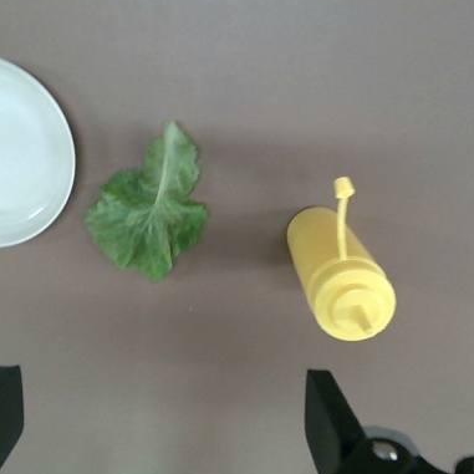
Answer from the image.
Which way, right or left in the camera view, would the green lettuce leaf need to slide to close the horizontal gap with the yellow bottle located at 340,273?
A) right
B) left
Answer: A) right
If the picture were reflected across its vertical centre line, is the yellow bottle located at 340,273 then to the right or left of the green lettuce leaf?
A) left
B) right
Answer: A) left
